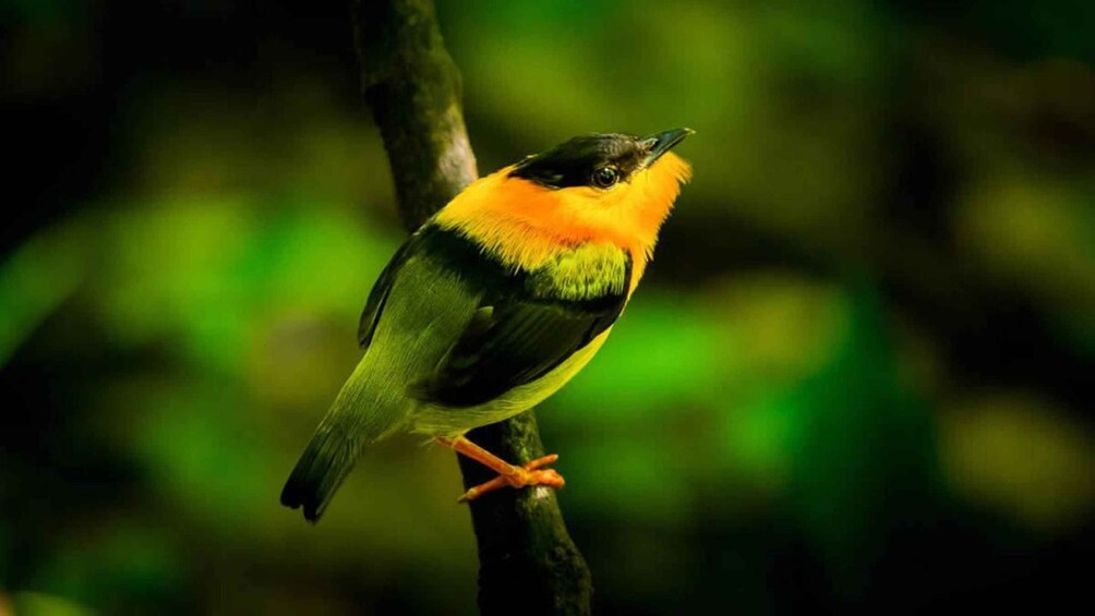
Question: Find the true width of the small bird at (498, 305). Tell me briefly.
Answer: Something like 3.9 centimetres.

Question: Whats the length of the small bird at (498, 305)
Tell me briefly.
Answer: I'd say 10.0 centimetres.

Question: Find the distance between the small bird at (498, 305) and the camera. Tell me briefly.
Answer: 32.4 centimetres from the camera.

